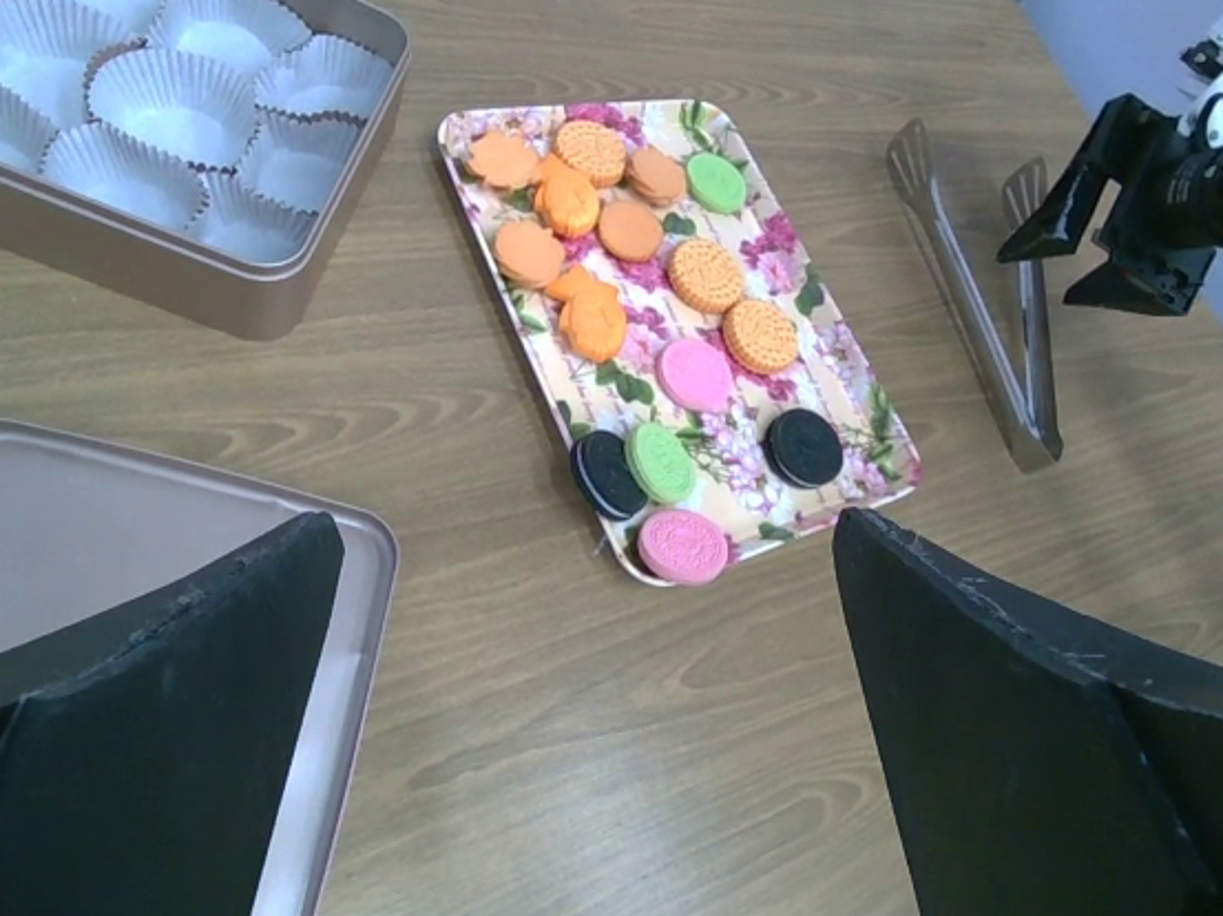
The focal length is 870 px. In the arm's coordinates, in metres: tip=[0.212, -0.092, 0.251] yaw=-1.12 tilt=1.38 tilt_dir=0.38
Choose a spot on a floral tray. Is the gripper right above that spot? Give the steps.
Floral tray: pixel (741, 494)
Going straight down, the gripper lands at: (382, 739)
Offset right in the picture ≈ 0.181 m
Offset up in the picture ≈ 0.135 m
Picture right, in the arm's axes = (cos(yaw), sin(yaw)) = (cos(-1.12), sin(-1.12)) = (0.436, -0.900)
Picture up, in the arm's axes = (-sin(yaw), cos(yaw)) = (0.900, 0.436)
Move = offset right * picture right + offset up * picture up = 0.181 * (0.436, -0.900) + 0.135 * (0.900, 0.436) = (0.200, -0.104) m
Target = tip + move = (0.212, -0.092) + (0.200, -0.104) = (0.412, -0.196) m
Distance to move = sqrt(0.200^2 + (-0.104)^2) = 0.225 m
Lined up (within 0.02 m)? 0.225 >= 0.02, so no
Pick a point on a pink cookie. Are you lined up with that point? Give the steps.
Pink cookie: pixel (682, 545)
Going straight down, the gripper lands at: (382, 739)
Offset right in the picture ≈ 0.134 m
Offset up in the picture ≈ 0.094 m
Picture right, in the arm's axes = (cos(yaw), sin(yaw)) = (cos(-1.12), sin(-1.12)) = (0.436, -0.900)
Picture up, in the arm's axes = (-sin(yaw), cos(yaw)) = (0.900, 0.436)
Move = offset right * picture right + offset up * picture up = 0.134 * (0.436, -0.900) + 0.094 * (0.900, 0.436) = (0.143, -0.080) m
Target = tip + move = (0.212, -0.092) + (0.143, -0.080) = (0.355, -0.172) m
Distance to move = sqrt(0.143^2 + (-0.080)^2) = 0.164 m
Lined up (within 0.02 m)? 0.164 >= 0.02, so no
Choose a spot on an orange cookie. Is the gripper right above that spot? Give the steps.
Orange cookie: pixel (706, 277)
Going straight down, the gripper lands at: (382, 739)
Offset right in the picture ≈ 0.161 m
Offset up in the picture ≈ 0.266 m
Picture right, in the arm's axes = (cos(yaw), sin(yaw)) = (cos(-1.12), sin(-1.12)) = (0.436, -0.900)
Picture up, in the arm's axes = (-sin(yaw), cos(yaw)) = (0.900, 0.436)
Move = offset right * picture right + offset up * picture up = 0.161 * (0.436, -0.900) + 0.266 * (0.900, 0.436) = (0.310, -0.029) m
Target = tip + move = (0.212, -0.092) + (0.310, -0.029) = (0.522, -0.121) m
Distance to move = sqrt(0.310^2 + (-0.029)^2) = 0.311 m
Lined up (within 0.02 m)? 0.311 >= 0.02, so no
